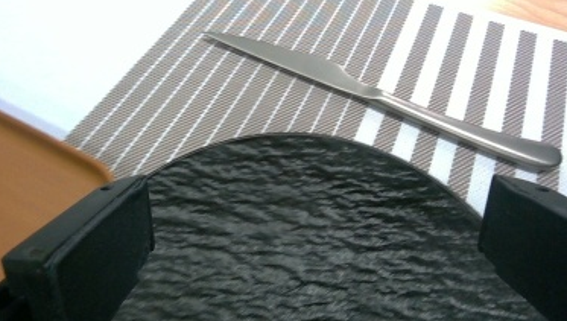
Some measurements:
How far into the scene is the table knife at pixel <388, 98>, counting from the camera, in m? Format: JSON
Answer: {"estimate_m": 0.203}
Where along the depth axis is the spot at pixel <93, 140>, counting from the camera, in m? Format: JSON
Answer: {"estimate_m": 0.191}
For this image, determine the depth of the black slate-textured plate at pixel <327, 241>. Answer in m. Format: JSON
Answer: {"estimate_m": 0.151}
